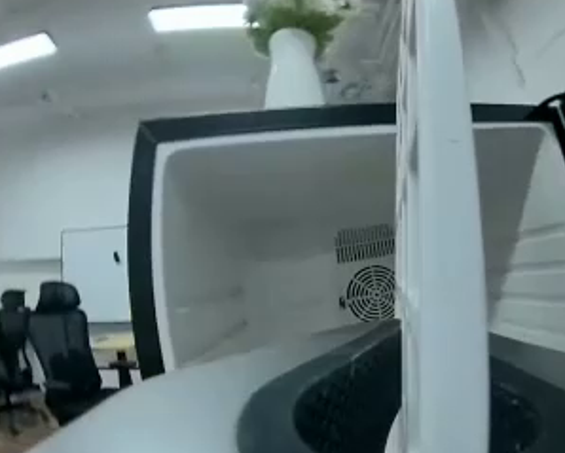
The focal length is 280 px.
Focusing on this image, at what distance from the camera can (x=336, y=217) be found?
1.357ft

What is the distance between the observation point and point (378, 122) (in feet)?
0.706

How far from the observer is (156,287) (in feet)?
0.715

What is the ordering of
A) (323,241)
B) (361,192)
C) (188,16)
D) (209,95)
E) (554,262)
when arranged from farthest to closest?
(209,95)
(188,16)
(323,241)
(361,192)
(554,262)

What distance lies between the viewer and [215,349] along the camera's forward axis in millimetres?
265

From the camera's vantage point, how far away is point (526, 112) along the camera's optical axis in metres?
0.199

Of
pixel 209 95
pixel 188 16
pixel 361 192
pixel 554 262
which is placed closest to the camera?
pixel 554 262

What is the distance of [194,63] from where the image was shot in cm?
282.4

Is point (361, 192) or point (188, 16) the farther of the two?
point (188, 16)

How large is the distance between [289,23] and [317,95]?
136 millimetres

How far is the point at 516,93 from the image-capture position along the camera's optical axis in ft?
4.382

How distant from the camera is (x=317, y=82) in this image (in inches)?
16.19

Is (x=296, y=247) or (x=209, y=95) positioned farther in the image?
(x=209, y=95)

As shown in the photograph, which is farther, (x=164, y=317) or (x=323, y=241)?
(x=323, y=241)

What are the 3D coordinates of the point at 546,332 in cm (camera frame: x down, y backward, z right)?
(14.2, -23.2, 28.5)

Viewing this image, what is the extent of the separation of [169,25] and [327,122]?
229.1cm

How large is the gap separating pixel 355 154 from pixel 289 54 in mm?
264

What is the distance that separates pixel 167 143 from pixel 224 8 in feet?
6.791

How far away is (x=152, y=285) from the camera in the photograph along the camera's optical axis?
0.218m

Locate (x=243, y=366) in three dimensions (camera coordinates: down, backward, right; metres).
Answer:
(0.039, -0.084, -0.013)

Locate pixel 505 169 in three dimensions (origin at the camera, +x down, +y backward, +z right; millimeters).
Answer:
(-63, -262, 256)

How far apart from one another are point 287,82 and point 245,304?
0.308m

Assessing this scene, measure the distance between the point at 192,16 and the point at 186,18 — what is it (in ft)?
0.156
